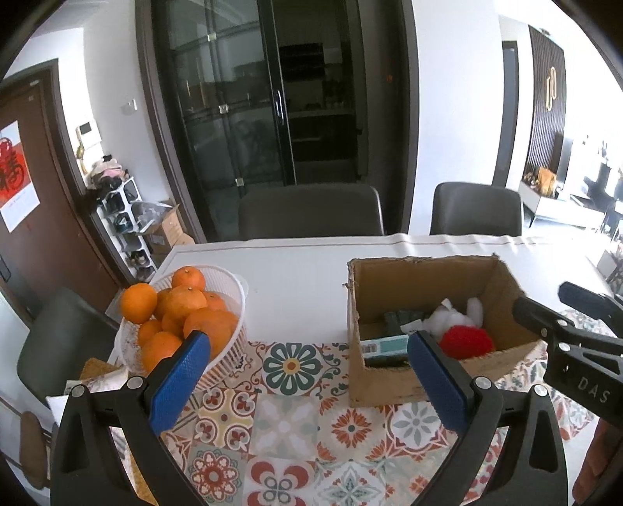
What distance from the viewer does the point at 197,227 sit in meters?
1.665

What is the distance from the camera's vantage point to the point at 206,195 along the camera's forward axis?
155.8 cm

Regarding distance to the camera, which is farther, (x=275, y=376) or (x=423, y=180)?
(x=423, y=180)

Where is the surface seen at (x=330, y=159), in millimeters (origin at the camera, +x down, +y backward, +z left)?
(-1427, -3005, -297)

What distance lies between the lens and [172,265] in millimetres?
591

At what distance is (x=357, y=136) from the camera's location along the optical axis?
1370 millimetres

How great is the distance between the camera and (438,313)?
11.98 inches

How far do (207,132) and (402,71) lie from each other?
1.232 metres

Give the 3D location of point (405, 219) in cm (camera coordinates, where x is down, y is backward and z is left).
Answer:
(-29.9, -146.8, -63.7)

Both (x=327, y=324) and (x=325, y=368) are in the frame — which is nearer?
(x=325, y=368)

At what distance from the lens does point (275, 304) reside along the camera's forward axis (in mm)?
456

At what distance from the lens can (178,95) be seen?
106.1cm

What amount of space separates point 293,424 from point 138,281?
201.8 cm

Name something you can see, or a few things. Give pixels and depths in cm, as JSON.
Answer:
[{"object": "open cardboard box", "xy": [393, 383], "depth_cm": 21.4}, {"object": "white table", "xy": [296, 273], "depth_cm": 52.0}, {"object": "white basket", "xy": [230, 350], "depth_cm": 32.3}, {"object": "teal-and-white packet", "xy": [386, 346], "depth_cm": 28.1}]

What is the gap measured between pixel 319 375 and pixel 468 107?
1.504 metres

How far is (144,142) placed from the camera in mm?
1156

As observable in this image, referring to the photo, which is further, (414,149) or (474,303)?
(414,149)

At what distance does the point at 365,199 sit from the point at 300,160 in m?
2.803
